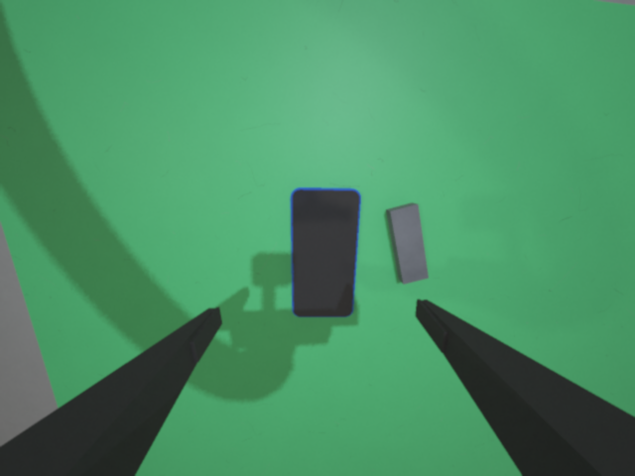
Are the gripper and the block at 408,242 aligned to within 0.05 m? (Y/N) N.
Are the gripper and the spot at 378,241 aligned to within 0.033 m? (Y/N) N.
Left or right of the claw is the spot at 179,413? Left.
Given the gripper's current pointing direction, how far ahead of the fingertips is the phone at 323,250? About 12.5 cm.
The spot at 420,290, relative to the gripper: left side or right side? Right.
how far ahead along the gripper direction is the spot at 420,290 About 13.4 cm.
